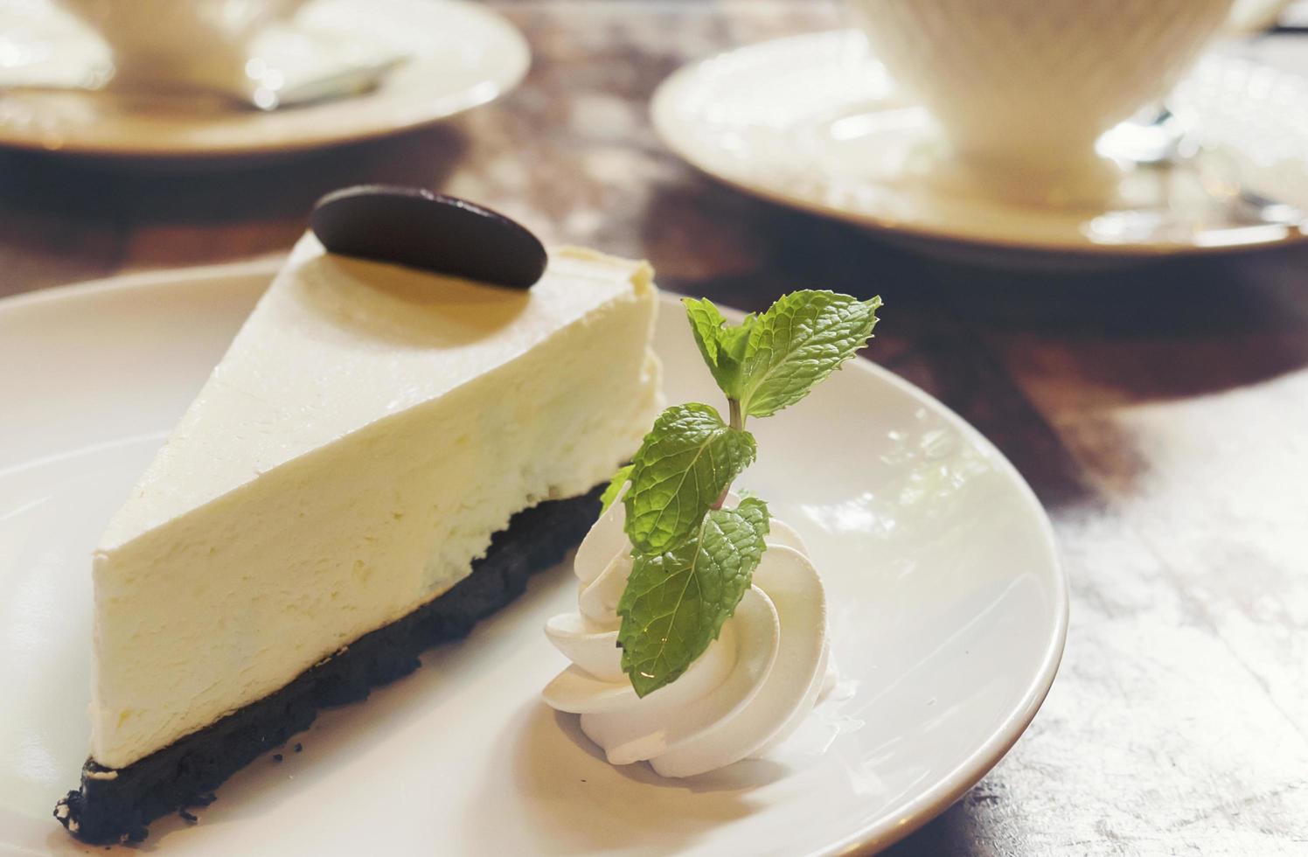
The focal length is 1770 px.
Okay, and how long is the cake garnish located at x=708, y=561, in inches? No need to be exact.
roughly 2 inches
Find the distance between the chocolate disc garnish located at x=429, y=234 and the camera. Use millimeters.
roughly 259 millimeters
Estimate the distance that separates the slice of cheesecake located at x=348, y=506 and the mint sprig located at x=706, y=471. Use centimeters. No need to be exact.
roughly 5 centimeters
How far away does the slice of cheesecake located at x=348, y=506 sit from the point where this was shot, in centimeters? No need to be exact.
roughly 23 centimeters
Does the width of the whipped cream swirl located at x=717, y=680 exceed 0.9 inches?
yes
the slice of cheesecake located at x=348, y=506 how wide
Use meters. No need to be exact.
roughly 0.05 meters
